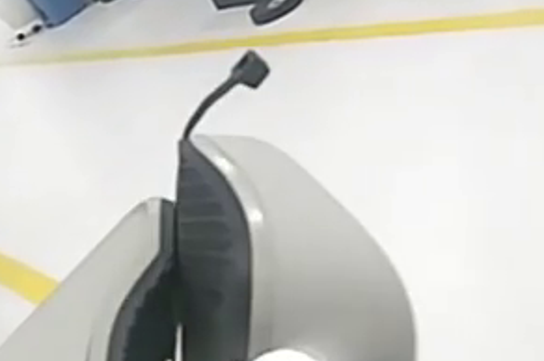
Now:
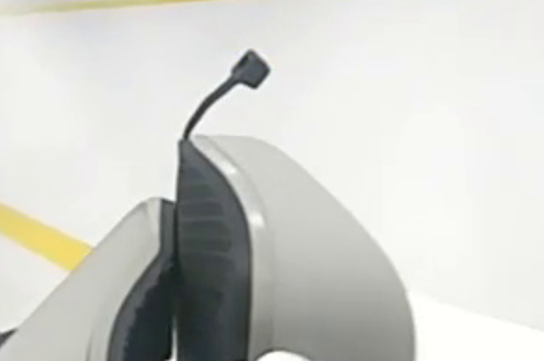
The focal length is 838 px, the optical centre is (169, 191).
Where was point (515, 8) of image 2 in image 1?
[510, 60]
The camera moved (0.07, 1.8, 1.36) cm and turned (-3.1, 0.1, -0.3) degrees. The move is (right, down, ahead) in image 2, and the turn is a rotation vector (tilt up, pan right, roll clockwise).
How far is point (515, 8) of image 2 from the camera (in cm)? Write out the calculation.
In image 1: (510, 60)
Lens distortion: small
With the camera's turn undone = (510, 60) rotated by (3.1, -0.1, 0.3) degrees = (512, 15)
Shift in y = 15 − 8 = 7 px, too small to triangulate
Estimated depth ≈ 219.6 cm
